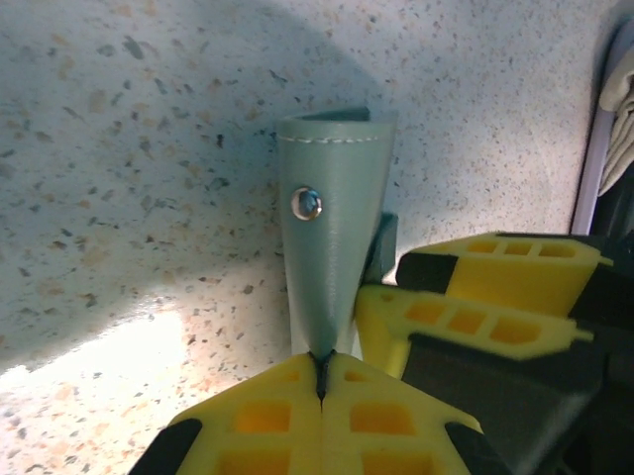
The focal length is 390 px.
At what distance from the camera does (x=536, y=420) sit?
3.06 inches

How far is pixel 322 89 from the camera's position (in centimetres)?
12.5

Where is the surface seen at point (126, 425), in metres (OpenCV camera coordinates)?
(-0.055, 0.054, 0.110)

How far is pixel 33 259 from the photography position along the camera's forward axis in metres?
0.085

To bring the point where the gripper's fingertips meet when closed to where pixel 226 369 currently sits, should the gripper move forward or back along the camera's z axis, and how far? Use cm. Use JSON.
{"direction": "forward", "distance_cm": 3.5}

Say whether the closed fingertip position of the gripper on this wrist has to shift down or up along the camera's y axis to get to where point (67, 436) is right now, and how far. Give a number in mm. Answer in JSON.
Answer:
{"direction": "down", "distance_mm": 18}

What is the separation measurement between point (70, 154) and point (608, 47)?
1.218 ft

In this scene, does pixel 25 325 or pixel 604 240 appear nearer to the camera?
pixel 25 325

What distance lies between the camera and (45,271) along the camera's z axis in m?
0.087

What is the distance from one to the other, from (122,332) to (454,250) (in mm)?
109

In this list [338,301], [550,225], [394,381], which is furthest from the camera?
[550,225]

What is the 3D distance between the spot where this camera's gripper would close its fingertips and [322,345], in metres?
0.008

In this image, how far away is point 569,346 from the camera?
8.3 centimetres

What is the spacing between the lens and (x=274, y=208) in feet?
0.410

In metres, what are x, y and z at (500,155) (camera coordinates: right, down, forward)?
(0.106, -0.047, 0.220)

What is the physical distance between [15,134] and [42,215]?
0.017m

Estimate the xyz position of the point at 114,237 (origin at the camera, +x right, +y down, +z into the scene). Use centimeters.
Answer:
(-5.0, 0.0, 9.5)

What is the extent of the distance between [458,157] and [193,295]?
14.3 cm

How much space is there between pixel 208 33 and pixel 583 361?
11.5 cm

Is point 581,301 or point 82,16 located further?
point 581,301

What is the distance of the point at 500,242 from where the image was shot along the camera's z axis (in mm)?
137

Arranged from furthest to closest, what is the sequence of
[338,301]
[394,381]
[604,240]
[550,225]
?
[550,225] → [604,240] → [338,301] → [394,381]

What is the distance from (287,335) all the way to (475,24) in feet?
0.521

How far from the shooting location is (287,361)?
85 mm

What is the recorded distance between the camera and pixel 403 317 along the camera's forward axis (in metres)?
0.105

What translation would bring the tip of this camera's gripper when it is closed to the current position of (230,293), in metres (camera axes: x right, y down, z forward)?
(-0.029, -0.016, 0.029)

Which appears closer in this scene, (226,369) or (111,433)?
(111,433)
